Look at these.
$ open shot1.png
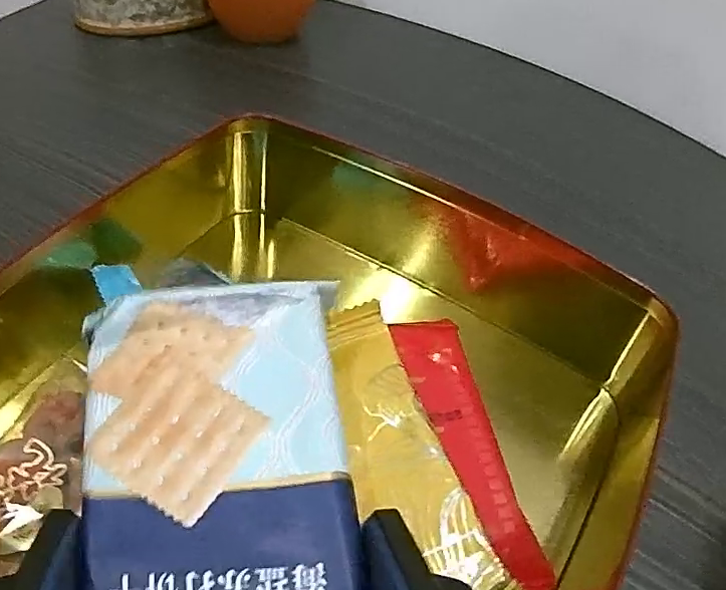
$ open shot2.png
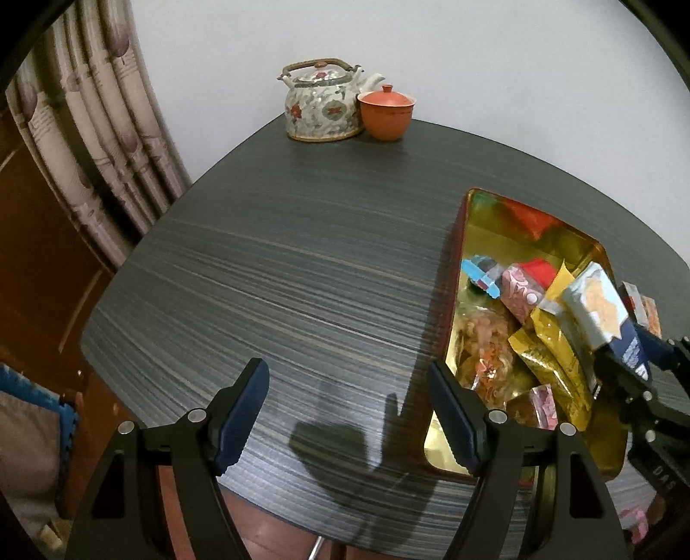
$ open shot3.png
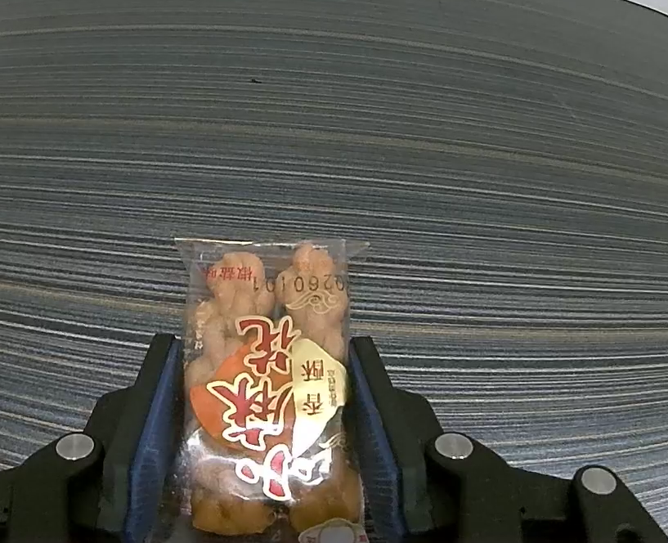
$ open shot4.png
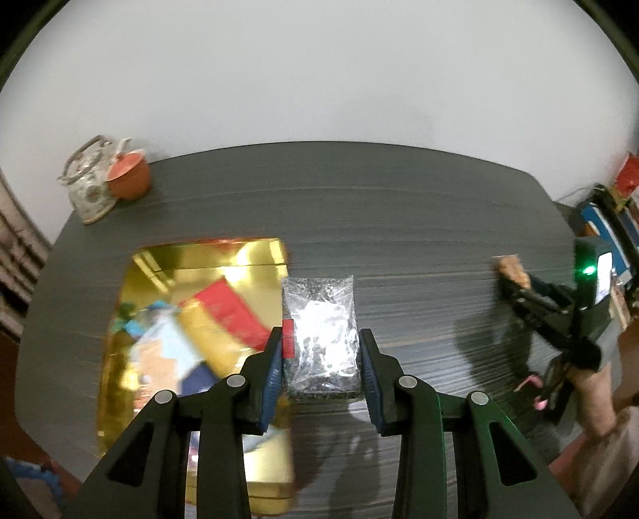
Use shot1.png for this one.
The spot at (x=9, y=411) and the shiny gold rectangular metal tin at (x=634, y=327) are 20.5 cm apart.
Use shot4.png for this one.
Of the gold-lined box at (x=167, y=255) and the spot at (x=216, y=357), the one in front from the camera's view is the spot at (x=216, y=357).
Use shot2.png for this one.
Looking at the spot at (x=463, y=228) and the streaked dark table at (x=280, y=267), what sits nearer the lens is the spot at (x=463, y=228).
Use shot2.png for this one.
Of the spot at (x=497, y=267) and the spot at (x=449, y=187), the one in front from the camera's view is the spot at (x=497, y=267).
